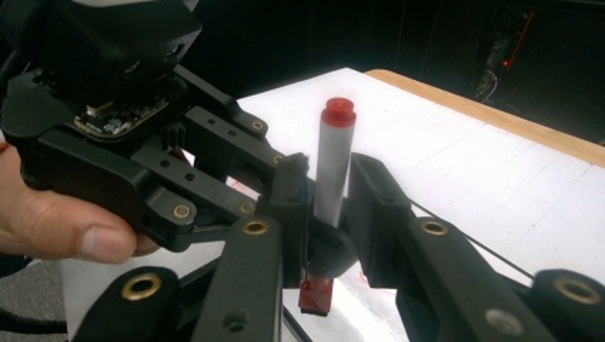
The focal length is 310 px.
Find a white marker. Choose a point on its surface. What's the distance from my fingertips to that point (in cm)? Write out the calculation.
Where the fingertips would meet: pixel (326, 188), depth ~ 11.2 cm
White marker: pixel (337, 127), depth ~ 9.2 cm
Ahead = object depth - fingertip depth = 9.2 - 11.2 = -2.0 cm
Right of the fingertips ~ 0.2 cm
Down from the fingertips ~ -1.9 cm
Distance = sqrt(ahead**2 + right**2 + down**2) = sqrt((-2.0)**2 + 0.2**2 + (-1.9)**2) = 2.8 cm
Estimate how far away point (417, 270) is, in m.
0.069
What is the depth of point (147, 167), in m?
0.094
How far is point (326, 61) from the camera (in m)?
1.426
